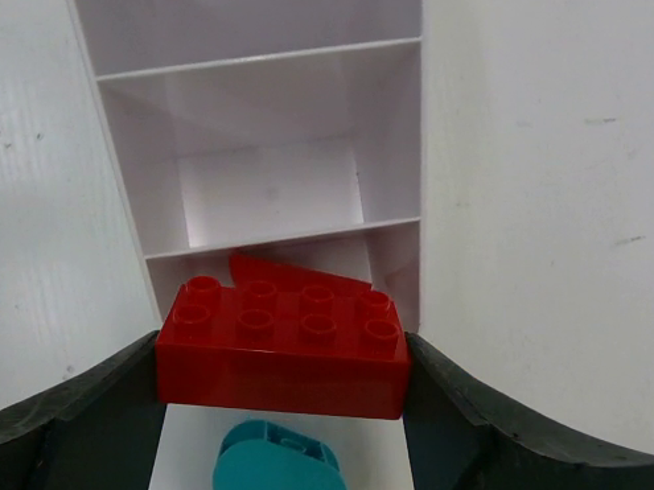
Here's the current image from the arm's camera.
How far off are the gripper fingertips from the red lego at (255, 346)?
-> 0.022 meters.
